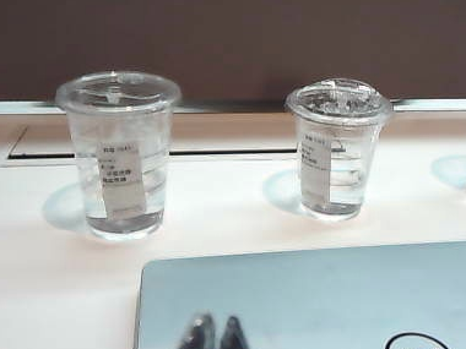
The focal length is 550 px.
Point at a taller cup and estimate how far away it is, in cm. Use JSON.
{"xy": [119, 112], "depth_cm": 41.7}
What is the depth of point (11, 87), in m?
0.711
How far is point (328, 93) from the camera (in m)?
0.504
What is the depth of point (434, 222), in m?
0.519
